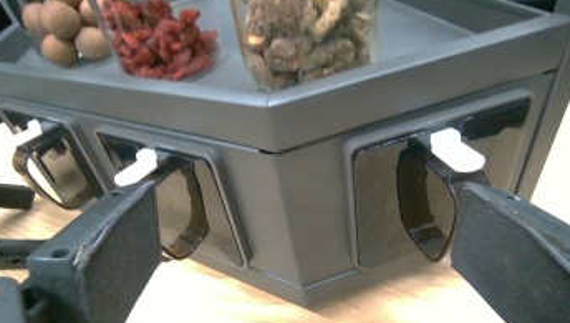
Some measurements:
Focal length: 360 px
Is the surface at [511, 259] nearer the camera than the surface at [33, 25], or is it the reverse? The surface at [511, 259]
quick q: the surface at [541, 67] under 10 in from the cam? Yes
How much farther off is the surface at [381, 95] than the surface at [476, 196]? About 2.0 in
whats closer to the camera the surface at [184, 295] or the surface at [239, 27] The surface at [239, 27]
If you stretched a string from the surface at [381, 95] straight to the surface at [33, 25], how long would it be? About 9.3 in
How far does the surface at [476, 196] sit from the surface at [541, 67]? About 4.0 in
